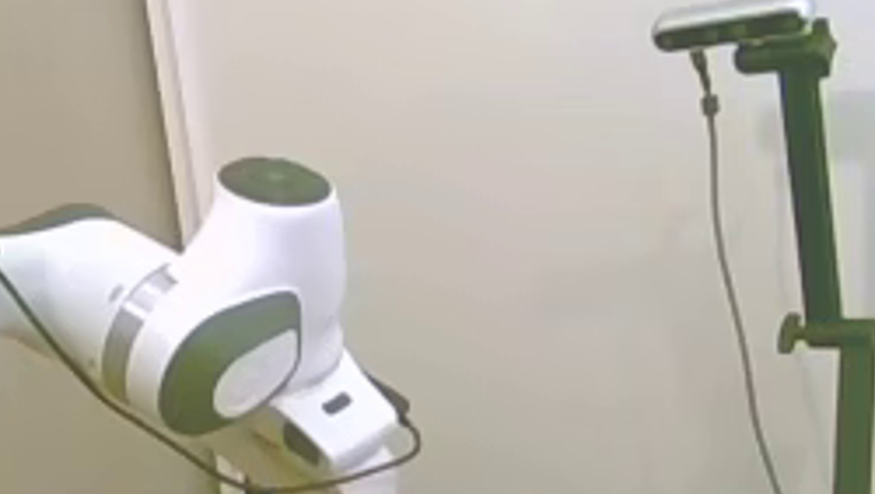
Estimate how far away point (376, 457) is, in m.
0.908
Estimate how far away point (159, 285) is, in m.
0.796
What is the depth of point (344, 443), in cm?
88.1
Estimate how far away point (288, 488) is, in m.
0.954
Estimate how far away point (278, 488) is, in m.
0.965
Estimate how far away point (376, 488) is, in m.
0.909
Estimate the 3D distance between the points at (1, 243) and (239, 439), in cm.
24.9
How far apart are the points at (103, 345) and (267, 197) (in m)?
0.128
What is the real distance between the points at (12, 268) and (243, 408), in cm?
15.6
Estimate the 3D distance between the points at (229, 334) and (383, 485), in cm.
18.5
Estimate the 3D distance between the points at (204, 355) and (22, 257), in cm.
12.6
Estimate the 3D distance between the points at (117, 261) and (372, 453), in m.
0.215
